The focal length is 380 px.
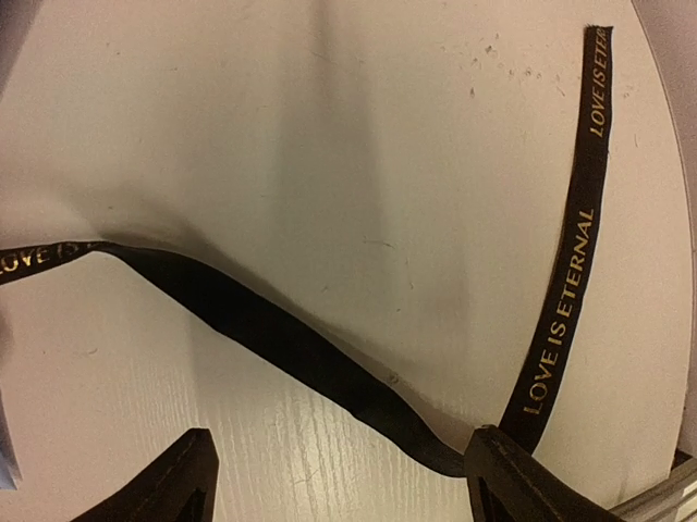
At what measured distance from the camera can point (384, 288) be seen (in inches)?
6.69

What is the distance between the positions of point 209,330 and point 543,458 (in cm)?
19.5

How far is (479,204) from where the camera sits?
17.3 centimetres

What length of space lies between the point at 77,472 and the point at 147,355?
98mm

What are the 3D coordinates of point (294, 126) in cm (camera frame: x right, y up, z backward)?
(-2.2, 6.4, -16.9)

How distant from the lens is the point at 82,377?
0.16m

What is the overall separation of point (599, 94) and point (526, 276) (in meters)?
0.13

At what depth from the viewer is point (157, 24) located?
0.17 m

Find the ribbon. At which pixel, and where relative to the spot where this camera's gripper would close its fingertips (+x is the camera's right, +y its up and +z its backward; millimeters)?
(284, 343), offset (-28, 14, -72)

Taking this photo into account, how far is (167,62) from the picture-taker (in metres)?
0.17

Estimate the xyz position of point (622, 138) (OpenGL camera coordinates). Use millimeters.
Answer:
(176, 77, -180)

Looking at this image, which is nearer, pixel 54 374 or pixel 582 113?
pixel 54 374

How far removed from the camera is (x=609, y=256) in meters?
0.18

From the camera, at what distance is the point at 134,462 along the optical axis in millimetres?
160

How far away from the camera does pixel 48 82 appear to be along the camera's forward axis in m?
0.16

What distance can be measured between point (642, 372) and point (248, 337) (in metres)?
0.24
